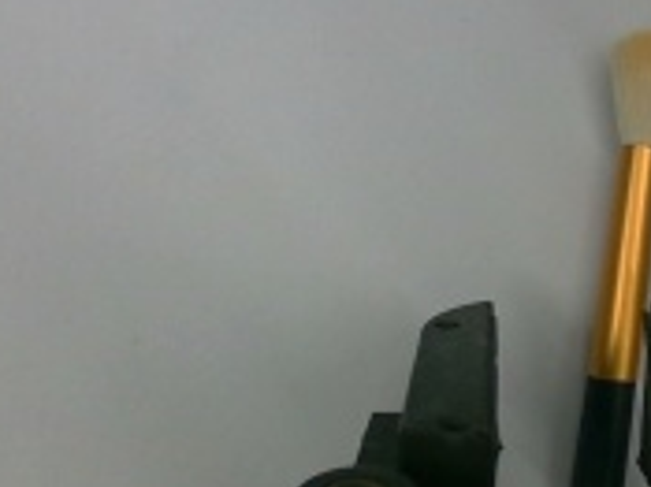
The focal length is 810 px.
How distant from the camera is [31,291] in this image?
0.133 meters

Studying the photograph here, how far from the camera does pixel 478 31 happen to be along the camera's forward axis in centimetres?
12.2

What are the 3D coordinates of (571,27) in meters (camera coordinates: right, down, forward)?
(0.037, -0.033, 0.120)

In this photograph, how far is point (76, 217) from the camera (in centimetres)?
13.2

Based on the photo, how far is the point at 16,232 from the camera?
0.133m

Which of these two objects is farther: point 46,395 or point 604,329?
point 46,395

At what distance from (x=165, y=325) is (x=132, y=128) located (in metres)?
0.030

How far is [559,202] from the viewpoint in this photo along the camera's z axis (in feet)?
0.390

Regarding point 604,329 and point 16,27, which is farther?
point 16,27

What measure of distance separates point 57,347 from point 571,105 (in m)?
0.086

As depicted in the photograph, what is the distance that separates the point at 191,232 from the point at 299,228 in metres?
0.016

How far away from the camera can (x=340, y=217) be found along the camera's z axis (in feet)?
0.410

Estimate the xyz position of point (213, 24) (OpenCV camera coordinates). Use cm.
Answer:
(-1.5, -3.2, 12.9)

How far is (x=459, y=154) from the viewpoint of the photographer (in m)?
0.122

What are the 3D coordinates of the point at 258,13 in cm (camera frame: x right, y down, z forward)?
(-0.9, -3.4, 12.8)

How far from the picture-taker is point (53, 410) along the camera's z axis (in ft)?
0.432

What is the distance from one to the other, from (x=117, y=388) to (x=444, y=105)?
2.58 inches

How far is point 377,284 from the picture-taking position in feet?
0.405

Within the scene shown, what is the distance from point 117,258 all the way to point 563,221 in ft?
0.221
